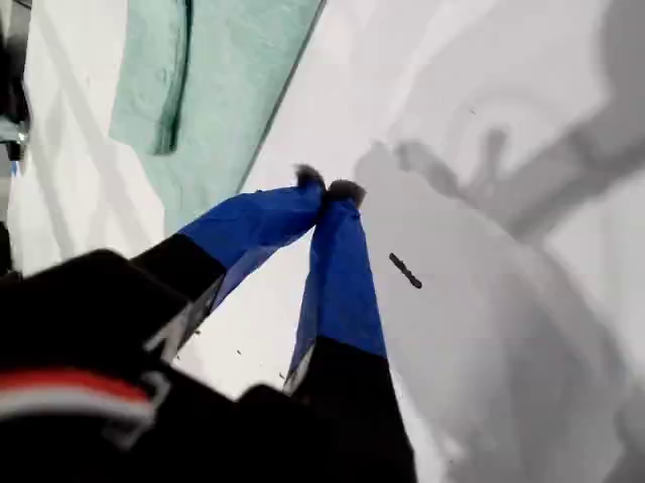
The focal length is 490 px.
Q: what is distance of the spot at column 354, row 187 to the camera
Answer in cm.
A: 20.9
